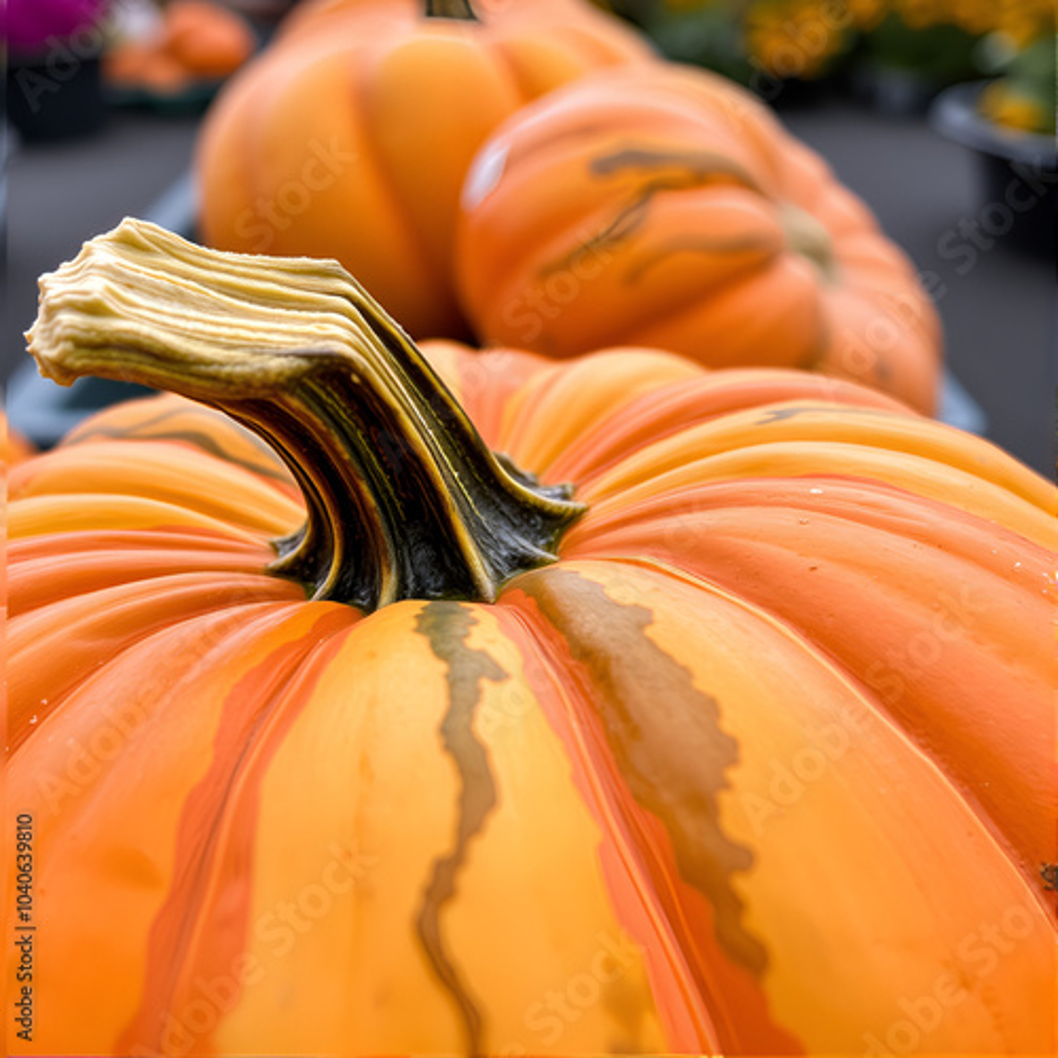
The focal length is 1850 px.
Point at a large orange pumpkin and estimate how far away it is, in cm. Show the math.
Position in the image: (686, 238)
Endpoints: (470, 174), (936, 314)
Apparent size = sqrt((936 - 470)**2 + (314 - 174)**2) = 487 px
Real size ~ 27.0 cm
Distance from the camera = focal length * real size / apparent size = 1850 * 27.0 / 487 = 102.6 cm
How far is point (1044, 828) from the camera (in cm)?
56.4
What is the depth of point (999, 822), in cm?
56.8
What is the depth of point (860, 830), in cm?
54.1
